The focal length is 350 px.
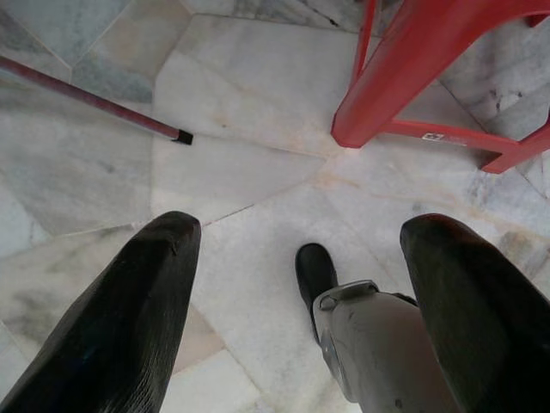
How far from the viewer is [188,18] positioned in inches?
27.01

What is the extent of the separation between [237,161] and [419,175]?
1.139ft

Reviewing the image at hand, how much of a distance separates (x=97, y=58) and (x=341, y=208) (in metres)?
0.559

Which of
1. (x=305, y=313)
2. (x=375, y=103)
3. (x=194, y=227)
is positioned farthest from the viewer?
(x=305, y=313)

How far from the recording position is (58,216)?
0.665 metres

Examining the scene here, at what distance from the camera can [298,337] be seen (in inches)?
25.40

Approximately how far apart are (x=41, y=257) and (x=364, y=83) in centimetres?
65.5

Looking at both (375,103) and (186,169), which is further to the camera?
(186,169)

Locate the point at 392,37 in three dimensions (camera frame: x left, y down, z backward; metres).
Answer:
(-0.128, -0.192, -0.397)

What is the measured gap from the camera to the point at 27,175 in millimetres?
670

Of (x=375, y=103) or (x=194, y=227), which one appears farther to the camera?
(x=375, y=103)

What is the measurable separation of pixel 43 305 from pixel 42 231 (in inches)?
5.56

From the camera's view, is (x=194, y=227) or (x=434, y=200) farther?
(x=434, y=200)

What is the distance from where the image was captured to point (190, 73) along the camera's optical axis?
678mm

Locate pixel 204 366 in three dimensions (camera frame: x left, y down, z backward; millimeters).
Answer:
(137, 294, -644)

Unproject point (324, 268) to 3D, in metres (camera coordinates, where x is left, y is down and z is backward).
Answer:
(-0.080, 0.109, -0.624)

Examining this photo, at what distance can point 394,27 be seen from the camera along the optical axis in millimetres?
389

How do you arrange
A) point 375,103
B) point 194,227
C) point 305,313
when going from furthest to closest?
1. point 305,313
2. point 375,103
3. point 194,227

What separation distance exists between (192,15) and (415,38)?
19.72 inches

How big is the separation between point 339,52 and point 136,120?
0.399 meters

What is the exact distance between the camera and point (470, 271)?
0.232 ft

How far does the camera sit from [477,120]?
2.189 feet

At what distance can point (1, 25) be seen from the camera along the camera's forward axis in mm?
689
